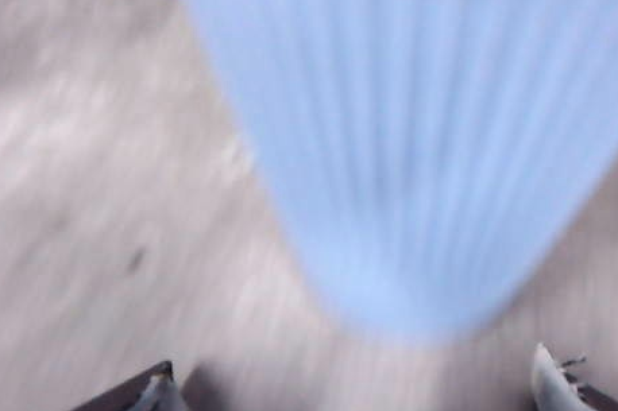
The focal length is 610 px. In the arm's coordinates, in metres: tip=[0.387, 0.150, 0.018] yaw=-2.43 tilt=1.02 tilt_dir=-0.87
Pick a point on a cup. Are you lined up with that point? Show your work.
Cup: at (458, 115)
Where the gripper would land if lowered straight down: (361, 379)
Error right in the image ~ 0.008 m
Error up in the image ~ -0.006 m (measured parallel to the ground, though from here the point appears above the landing spot)
Image right, in the arm's axes = (cos(yaw), sin(yaw)) = (cos(-2.43), sin(-2.43)) = (-0.757, -0.653)
Image up, in the arm's axes = (-sin(yaw), cos(yaw)) = (0.653, -0.757)
Move = error right * image right + error up * image up = 0.008 * (-0.757, -0.653) + (-0.006) * (0.653, -0.757) = (-0.010, -0.001) m
Goal = tip + move = (0.387, 0.150) + (-0.010, -0.001) = (0.377, 0.149) m
Length of the move = sqrt((-0.010)**2 + (-0.001)**2) = 0.010 m
Lined up (within 0.02 m)? 0.010 < 0.02, so yes
